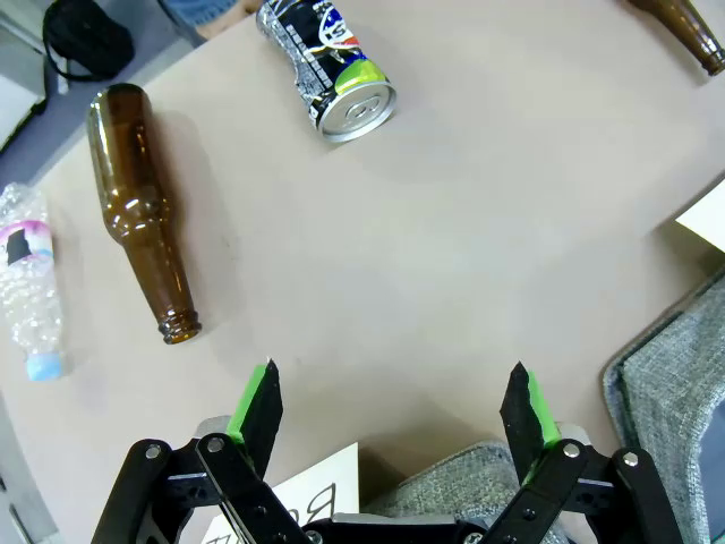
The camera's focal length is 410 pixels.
[INFO] depth at the table located at (x=475, y=261): 238 mm
[INFO] camera range to the dark can located at (x=327, y=62): 217 mm
[INFO] closest between pixel (x=471, y=189) and pixel (x=659, y=526): pixel (x=659, y=526)
